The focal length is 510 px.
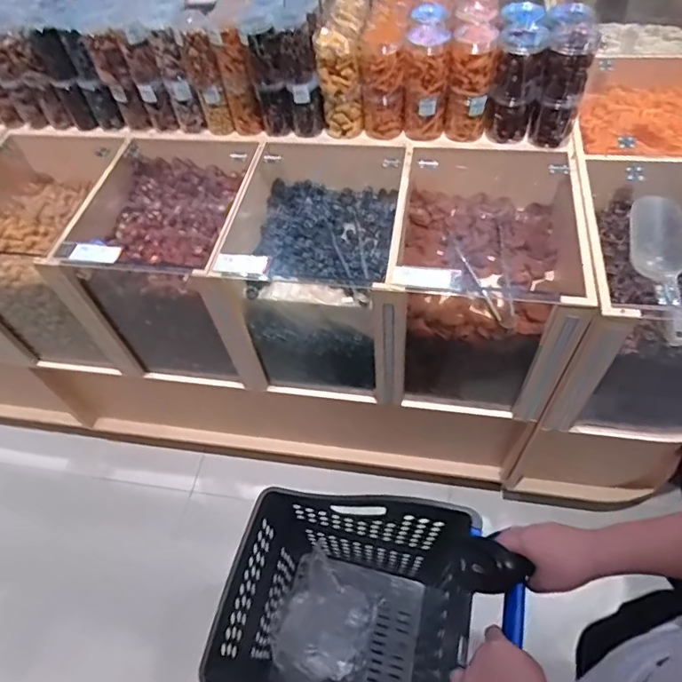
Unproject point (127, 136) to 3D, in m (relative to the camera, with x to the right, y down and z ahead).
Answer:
(-0.517, -0.495, 1.232)

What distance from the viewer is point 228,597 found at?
1052 mm

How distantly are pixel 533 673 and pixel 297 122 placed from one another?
1.087 metres

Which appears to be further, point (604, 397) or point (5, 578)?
point (5, 578)

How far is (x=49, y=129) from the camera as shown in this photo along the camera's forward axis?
126.4cm

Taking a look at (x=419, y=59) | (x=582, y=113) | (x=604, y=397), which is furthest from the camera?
(x=582, y=113)

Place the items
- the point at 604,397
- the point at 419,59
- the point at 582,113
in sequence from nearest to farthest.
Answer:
1. the point at 419,59
2. the point at 604,397
3. the point at 582,113

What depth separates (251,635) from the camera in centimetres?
112.7

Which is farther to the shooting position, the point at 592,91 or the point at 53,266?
the point at 592,91

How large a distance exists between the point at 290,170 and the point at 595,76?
801 millimetres

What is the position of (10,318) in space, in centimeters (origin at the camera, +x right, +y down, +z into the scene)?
(-80.0, -5.5, 123.1)

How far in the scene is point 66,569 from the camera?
1586mm

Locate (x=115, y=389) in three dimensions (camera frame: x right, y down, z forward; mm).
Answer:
(-700, 150, 1583)

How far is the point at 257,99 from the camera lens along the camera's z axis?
1106 millimetres

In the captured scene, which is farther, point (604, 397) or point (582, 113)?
point (582, 113)

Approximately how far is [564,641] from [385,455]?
695mm

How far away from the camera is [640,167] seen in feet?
3.321

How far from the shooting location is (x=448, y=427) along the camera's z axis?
4.783 feet

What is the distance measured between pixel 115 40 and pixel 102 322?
1.921 feet

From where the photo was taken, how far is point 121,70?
109.6cm

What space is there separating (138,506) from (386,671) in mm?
933

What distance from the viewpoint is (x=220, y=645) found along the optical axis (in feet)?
3.283

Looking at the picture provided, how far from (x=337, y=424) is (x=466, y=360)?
613 millimetres
